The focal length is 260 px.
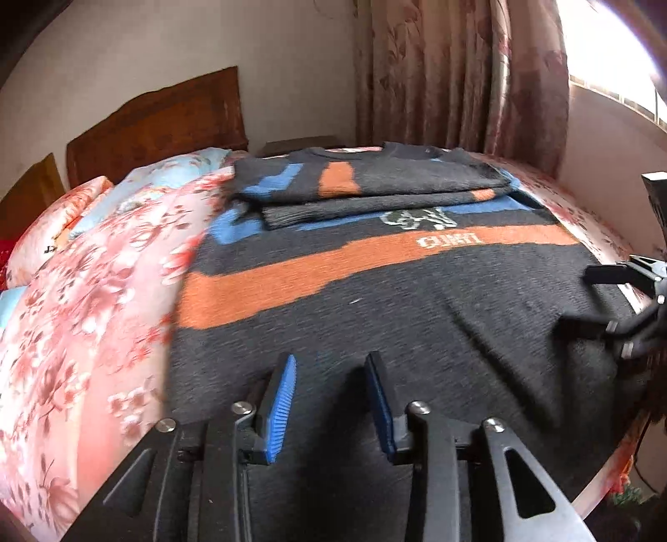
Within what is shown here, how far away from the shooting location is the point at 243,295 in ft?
0.54

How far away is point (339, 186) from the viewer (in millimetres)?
241

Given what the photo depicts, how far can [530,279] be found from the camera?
16.1 centimetres

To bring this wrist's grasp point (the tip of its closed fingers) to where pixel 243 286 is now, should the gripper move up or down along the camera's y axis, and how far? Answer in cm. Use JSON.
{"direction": "up", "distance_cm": 3.7}

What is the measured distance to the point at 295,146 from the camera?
4.597 ft

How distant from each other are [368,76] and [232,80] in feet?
2.70

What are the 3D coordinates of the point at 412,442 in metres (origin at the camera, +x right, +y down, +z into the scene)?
(0.025, 0.045, 0.063)

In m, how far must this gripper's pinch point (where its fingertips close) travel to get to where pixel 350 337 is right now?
0.02

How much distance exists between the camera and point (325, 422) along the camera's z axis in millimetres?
106

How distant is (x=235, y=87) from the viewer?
113.6 cm

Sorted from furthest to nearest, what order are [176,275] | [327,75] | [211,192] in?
[327,75] > [211,192] > [176,275]

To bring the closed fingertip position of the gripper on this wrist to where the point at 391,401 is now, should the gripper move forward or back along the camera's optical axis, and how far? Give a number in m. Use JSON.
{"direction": "back", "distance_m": 0.051}

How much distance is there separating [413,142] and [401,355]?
1.07 meters

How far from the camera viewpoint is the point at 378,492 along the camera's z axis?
8.1cm

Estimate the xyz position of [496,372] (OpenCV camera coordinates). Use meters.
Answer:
(0.092, 0.045, 0.114)

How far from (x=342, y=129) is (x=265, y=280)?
1.74m

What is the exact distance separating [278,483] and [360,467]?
0.04 metres

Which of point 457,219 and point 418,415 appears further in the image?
point 457,219

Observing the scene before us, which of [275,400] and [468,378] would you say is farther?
[468,378]

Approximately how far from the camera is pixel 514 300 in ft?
0.48

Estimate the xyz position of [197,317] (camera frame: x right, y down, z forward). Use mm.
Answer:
(-85, 17, 150)

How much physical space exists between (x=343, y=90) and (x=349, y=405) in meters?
1.82

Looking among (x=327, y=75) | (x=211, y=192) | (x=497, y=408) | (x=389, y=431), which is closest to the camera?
(x=389, y=431)

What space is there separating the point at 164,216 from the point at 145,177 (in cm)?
82.2

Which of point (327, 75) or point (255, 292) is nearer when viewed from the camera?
point (255, 292)

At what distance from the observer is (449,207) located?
24.2 centimetres

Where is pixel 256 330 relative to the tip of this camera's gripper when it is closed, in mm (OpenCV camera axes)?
(-42, -11, 14)
